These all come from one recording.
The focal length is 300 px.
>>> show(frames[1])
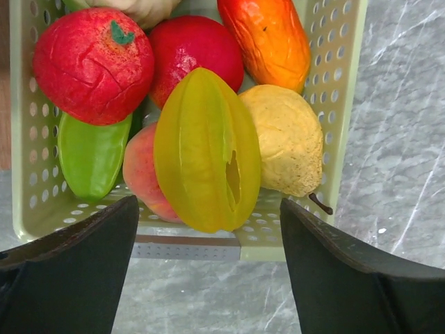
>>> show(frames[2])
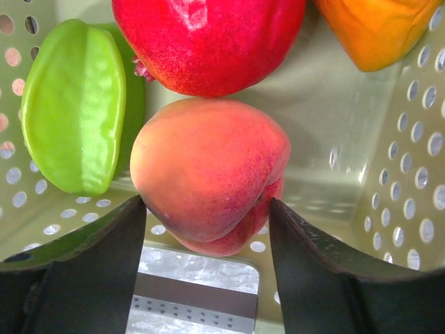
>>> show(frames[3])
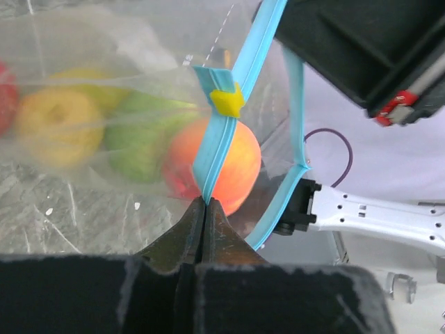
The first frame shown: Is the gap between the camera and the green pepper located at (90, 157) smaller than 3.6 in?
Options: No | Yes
No
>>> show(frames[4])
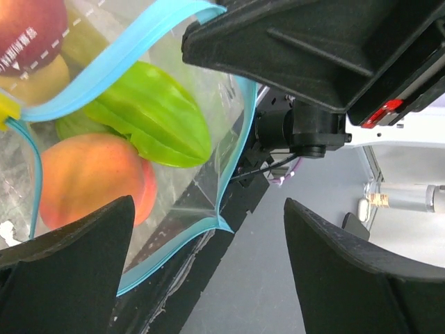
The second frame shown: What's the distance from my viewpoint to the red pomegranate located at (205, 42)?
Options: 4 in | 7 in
4 in
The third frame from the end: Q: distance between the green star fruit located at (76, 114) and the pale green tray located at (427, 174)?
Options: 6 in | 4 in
6 in
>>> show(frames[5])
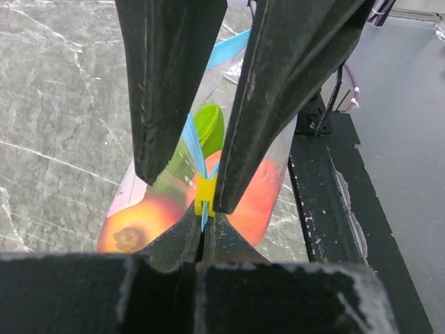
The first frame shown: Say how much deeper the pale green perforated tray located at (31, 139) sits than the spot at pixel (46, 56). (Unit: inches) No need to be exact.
1 in.
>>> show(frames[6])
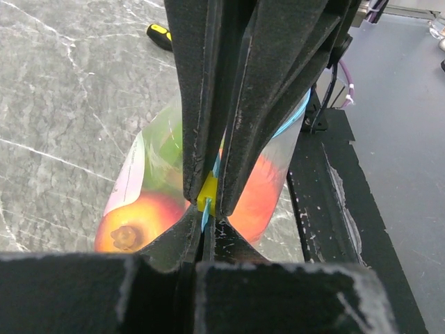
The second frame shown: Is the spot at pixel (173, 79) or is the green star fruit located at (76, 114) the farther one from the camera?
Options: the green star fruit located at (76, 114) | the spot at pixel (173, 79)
the green star fruit located at (76, 114)
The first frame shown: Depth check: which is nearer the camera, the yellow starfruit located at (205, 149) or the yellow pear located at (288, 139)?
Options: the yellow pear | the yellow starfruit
the yellow starfruit
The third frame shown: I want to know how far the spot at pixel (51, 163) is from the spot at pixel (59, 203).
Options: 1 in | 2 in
2 in
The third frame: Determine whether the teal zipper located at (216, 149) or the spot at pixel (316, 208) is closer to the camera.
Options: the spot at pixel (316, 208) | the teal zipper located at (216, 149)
the teal zipper located at (216, 149)
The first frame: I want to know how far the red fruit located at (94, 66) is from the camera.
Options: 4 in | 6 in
6 in
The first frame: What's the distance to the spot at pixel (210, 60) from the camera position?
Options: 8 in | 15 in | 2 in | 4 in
8 in
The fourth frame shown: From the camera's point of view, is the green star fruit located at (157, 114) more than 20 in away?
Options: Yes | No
No
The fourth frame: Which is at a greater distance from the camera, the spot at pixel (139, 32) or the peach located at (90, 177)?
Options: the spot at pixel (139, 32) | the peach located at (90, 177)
the peach located at (90, 177)
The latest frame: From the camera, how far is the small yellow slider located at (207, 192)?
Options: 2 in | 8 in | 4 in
4 in
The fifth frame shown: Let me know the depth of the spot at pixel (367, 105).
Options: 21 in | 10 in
21 in
